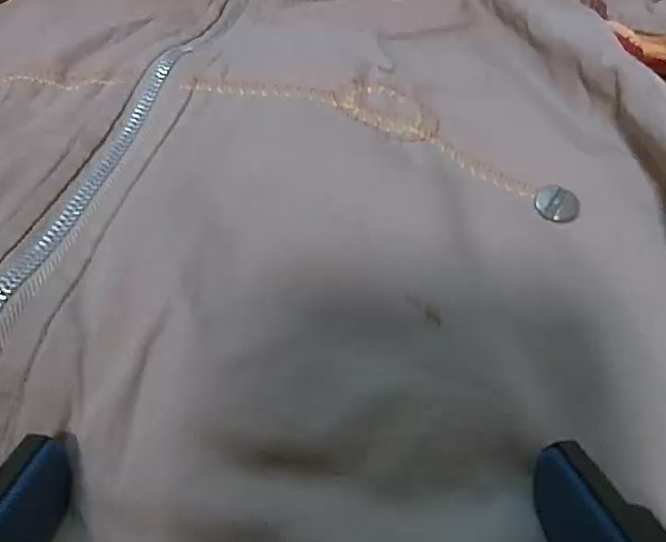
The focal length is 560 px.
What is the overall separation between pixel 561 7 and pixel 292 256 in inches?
7.57

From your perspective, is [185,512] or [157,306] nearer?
[185,512]

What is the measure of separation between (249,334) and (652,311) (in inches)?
4.22

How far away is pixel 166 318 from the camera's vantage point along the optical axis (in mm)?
119

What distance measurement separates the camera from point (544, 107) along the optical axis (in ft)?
0.66

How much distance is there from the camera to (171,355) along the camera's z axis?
0.369ft

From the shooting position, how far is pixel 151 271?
0.13 metres

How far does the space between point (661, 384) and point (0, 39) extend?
307 millimetres

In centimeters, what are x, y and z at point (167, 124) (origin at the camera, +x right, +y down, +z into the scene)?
(-5.5, -4.9, 17.6)

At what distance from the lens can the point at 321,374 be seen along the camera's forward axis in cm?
11.3

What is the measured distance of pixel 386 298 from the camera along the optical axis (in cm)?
12.9

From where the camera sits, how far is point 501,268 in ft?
0.47

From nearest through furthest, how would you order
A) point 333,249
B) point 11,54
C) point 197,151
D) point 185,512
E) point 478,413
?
point 185,512 → point 478,413 → point 333,249 → point 197,151 → point 11,54

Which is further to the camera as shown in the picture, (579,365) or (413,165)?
(413,165)

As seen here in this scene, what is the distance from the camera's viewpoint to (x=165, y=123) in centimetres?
17.6

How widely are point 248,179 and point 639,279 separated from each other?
4.58 inches

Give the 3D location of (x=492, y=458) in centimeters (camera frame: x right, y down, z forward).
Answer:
(3.2, 3.7, 10.4)

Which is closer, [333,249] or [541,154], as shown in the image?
[333,249]

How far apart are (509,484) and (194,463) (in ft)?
0.20

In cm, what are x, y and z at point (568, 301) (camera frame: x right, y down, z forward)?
(6.2, 0.8, 13.7)

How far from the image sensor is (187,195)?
0.493ft

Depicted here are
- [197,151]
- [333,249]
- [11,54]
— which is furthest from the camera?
[11,54]

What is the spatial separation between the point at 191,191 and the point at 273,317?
0.05 metres
